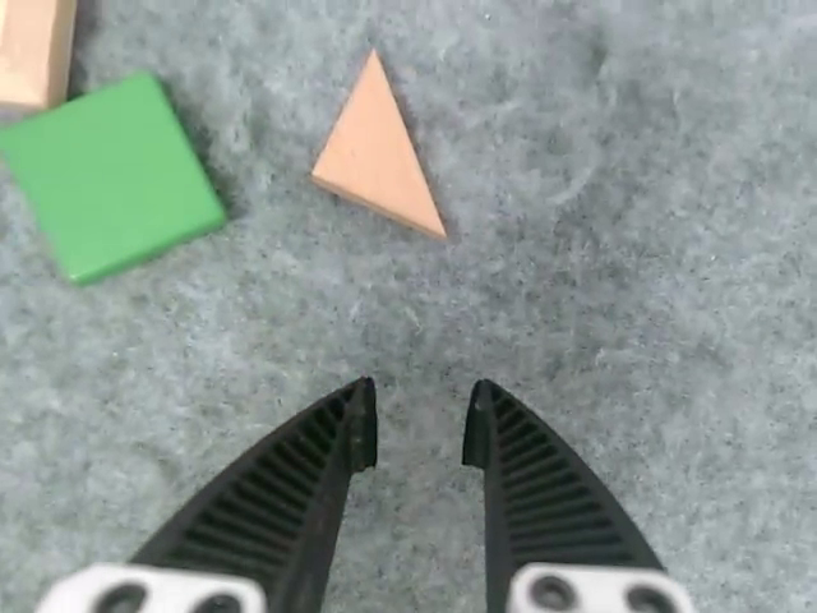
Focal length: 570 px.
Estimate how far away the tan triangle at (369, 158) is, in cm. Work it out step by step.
Real span ≈ 2.5 cm
Opposite edges: (313, 181), (412, 142)
Span in the image = √((412 - 313)² + (181 - 142)²) = 106 px
Depth = focal length · real span / span in the image = 570 · 2.5 / 106 = 13.4 cm
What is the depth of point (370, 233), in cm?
14.4
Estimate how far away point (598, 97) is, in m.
0.155
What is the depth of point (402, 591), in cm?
14.4
